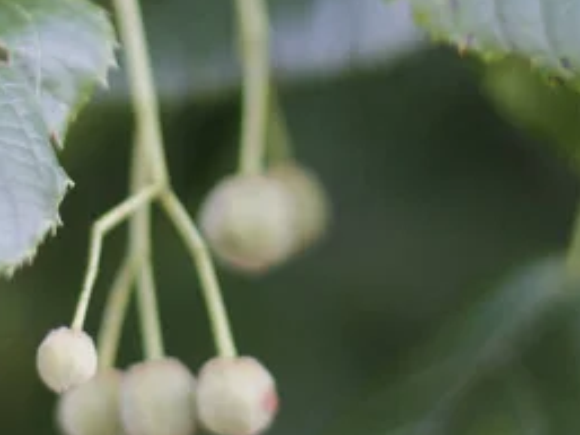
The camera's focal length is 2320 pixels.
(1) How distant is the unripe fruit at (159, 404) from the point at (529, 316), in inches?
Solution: Around 2.9 in, point to point.
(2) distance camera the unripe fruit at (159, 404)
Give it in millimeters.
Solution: It's about 196 mm away.
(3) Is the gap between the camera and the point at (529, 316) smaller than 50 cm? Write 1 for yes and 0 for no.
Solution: 1
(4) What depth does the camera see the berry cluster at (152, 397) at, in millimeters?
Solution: The berry cluster at (152, 397) sits about 196 mm away.
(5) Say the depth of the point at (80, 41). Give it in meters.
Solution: 0.197 m, roughly.
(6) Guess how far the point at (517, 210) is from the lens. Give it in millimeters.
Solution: 317 mm.
